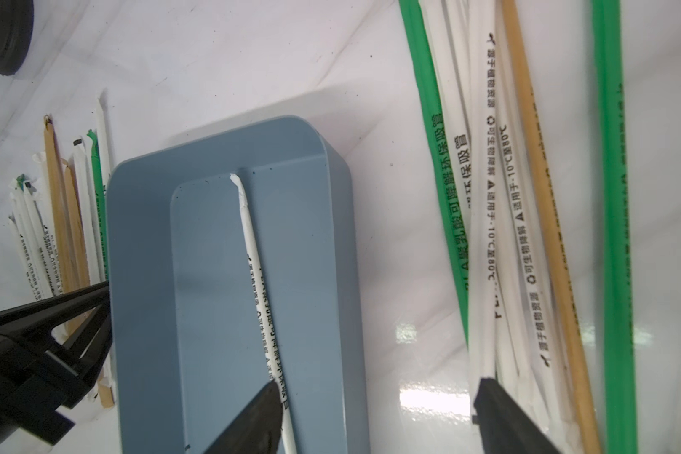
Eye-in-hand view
### I'm the arm. In my wrist camera, how far is the green straw at pixel (x=461, y=253) above or below where I'm pointing?
17 mm up

### How far apart are the fingertips and the white straw at pixel (x=256, y=274)?
1. 69 mm 2. 138 mm 3. 277 mm 4. 34 mm
2

### In the approach direction, what's the distance between the fingertips and the green straw at pixel (x=461, y=253)?
1. 148 mm 2. 36 mm 3. 18 mm 4. 73 mm
4

### What side-to-side motion aligns the claw with the green straw at pixel (x=461, y=253)?
1. 43 mm to the left 2. 43 mm to the right
2

